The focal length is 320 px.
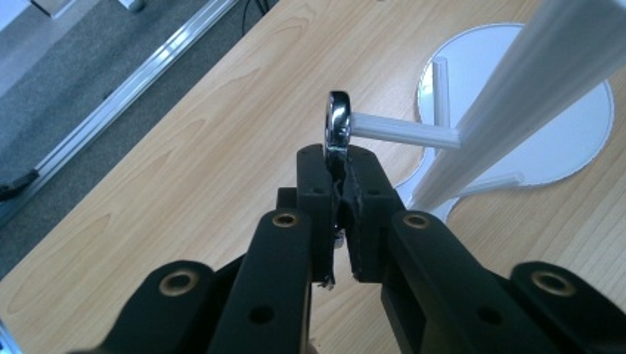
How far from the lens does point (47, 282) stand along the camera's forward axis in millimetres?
329

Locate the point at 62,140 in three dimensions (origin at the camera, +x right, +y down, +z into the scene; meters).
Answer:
(-0.874, -0.127, 1.109)

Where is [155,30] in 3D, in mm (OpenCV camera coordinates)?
(-595, -557, 1203)

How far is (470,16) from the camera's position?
13.60 inches

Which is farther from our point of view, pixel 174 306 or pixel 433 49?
pixel 433 49

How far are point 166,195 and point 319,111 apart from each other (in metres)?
0.185

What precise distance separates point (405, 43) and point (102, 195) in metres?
0.369

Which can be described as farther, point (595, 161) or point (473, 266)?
point (595, 161)

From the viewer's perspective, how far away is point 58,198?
3.531 feet

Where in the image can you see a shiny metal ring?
(337, 123)

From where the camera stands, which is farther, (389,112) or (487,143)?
(389,112)

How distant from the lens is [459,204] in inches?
11.61

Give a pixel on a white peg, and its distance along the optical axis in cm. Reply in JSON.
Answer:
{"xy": [402, 132], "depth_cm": 10.3}

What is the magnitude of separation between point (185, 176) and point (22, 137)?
122.8cm

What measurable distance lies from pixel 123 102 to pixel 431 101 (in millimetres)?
1139

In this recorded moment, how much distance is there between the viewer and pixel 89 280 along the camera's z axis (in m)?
0.324

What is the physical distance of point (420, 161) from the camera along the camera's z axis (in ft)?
0.997

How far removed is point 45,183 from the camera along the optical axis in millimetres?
1092

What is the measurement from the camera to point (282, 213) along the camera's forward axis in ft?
0.268
